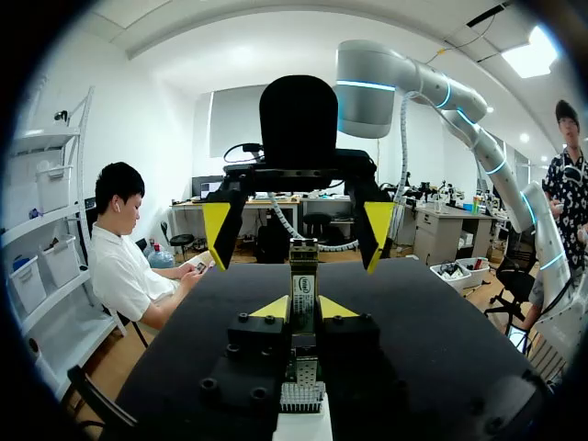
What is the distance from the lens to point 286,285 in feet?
1.545

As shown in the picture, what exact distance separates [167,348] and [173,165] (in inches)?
112.67

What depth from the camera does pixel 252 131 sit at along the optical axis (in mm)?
2702

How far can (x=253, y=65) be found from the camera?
77.24 inches

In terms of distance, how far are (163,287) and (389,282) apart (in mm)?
923

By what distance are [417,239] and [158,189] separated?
3.217 meters

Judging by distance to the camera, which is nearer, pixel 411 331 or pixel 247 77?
pixel 411 331

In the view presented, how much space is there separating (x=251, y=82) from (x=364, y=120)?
3.128 metres

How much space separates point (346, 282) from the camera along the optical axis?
482 millimetres

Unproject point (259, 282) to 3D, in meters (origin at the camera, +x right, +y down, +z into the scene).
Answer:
(-0.113, 0.151, 0.482)

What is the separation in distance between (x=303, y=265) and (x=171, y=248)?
9.469 feet

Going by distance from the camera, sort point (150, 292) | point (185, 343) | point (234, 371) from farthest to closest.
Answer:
point (150, 292) > point (185, 343) > point (234, 371)

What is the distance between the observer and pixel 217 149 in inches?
109.12

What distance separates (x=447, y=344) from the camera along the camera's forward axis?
8.64 inches

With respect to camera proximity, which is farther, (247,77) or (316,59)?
(247,77)

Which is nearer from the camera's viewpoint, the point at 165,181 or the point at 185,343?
the point at 185,343

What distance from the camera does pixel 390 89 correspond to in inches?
8.73

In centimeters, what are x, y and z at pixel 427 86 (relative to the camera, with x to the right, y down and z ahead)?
(21.7, -24.0, 21.7)

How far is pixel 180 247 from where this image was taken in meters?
2.399

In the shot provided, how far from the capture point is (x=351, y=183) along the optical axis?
154 millimetres

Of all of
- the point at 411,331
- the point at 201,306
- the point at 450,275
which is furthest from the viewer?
the point at 450,275

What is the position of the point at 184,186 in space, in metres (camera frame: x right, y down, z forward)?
(-1.875, -0.612, 2.605)

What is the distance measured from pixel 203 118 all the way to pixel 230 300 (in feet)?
10.960
